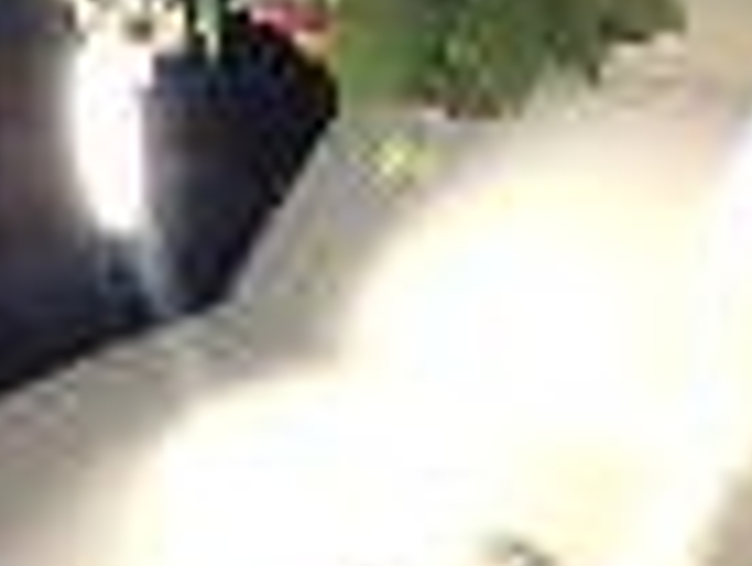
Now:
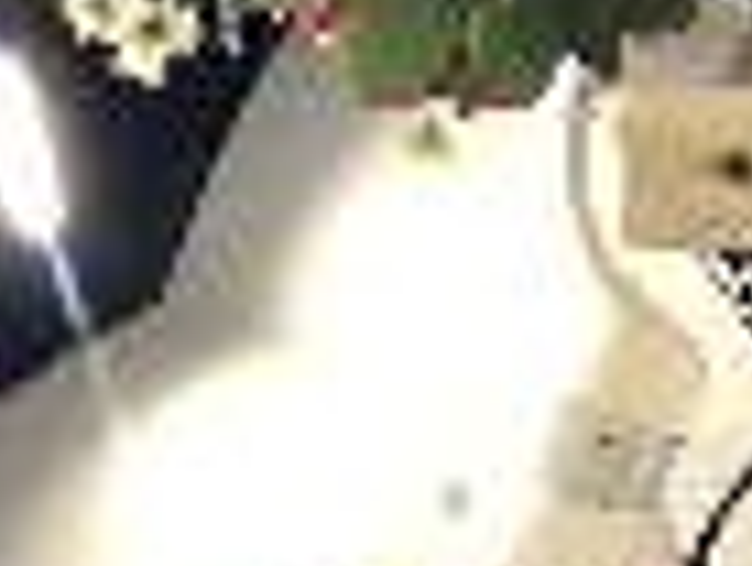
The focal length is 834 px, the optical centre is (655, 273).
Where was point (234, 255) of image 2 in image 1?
[300, 276]
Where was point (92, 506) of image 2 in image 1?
[124, 498]
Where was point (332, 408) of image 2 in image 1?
[378, 435]
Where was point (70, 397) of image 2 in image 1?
[113, 389]
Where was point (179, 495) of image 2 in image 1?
[215, 500]
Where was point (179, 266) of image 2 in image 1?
[241, 277]
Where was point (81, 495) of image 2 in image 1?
[114, 486]
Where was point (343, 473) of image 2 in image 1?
[382, 501]
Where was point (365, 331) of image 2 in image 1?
[420, 364]
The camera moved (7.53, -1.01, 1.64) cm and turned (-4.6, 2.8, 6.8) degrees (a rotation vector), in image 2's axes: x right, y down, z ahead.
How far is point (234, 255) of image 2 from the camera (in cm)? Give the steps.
Match in image 1: (300, 276)
Lens distortion: too large to triangulate
Depth by eye ≈ 310.4 cm
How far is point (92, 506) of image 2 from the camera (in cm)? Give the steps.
Match in image 1: (124, 498)
Lens distortion: too large to triangulate
Depth by eye ≈ 208.0 cm
